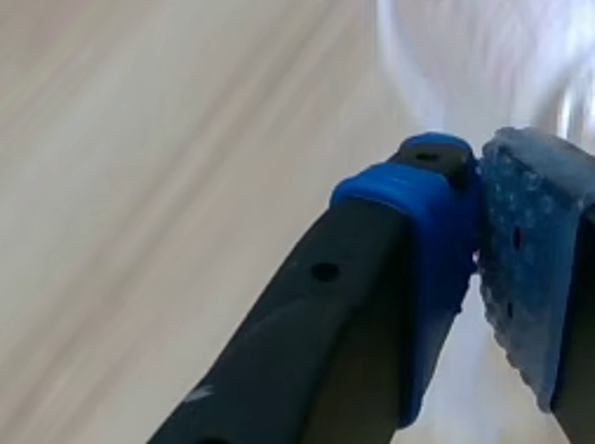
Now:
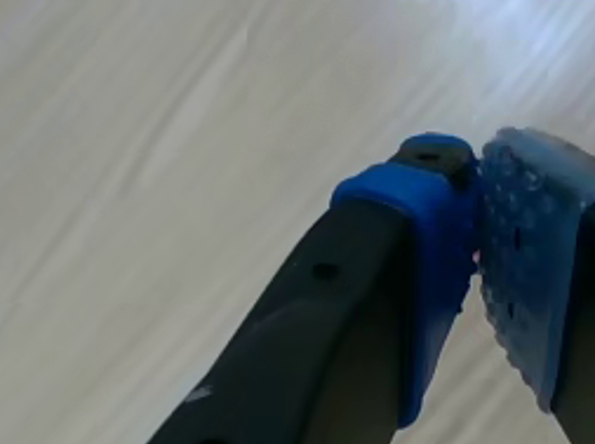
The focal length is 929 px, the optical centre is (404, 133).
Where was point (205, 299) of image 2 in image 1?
out of view
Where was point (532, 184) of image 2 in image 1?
on the gripper
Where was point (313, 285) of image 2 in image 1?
on the gripper
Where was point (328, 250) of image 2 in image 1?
on the gripper
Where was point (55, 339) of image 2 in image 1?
out of view
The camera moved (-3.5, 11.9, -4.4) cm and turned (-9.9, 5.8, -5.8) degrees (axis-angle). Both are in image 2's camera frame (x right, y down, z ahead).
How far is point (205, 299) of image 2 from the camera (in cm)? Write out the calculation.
Match in image 1: out of view, so can't triangulate
Depth by eye ≈ 26.0 cm
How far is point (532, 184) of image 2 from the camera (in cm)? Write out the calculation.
Match in image 1: it moves with the camera, so can't triangulate
Depth by eye ≈ 11.0 cm
